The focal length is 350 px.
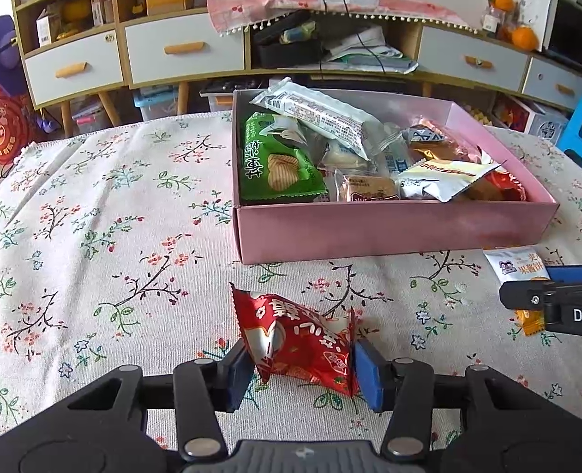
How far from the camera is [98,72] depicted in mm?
876

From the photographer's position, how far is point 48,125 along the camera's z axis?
0.981m

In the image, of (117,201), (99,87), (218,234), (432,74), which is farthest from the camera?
(432,74)

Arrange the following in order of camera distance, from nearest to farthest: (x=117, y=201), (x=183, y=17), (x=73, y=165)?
(x=117, y=201), (x=73, y=165), (x=183, y=17)

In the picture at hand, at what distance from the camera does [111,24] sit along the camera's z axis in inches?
30.94

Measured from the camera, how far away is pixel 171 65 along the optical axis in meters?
0.914

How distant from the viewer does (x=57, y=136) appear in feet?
3.495

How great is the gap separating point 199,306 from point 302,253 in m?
0.069

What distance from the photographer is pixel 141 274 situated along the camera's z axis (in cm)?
20.5

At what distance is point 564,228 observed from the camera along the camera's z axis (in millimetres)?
260

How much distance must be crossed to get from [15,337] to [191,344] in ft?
0.417

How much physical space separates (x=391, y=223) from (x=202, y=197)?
0.145 metres

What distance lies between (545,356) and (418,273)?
0.340 feet

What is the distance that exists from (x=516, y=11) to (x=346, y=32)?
2.335ft

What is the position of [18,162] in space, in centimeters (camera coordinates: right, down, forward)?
(-35.1, -10.4, 33.2)

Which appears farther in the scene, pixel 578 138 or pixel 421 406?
pixel 578 138

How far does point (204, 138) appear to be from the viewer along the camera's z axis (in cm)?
33.5

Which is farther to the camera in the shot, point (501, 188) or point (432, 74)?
point (432, 74)

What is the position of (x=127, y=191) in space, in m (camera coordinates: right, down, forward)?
(-0.140, -0.041, 0.269)

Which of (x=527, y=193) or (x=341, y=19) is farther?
(x=341, y=19)

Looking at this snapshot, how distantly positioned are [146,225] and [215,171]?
82mm

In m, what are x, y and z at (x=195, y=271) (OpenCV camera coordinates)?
(-0.059, 0.021, 0.206)

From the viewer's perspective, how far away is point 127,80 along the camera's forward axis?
3.013 ft
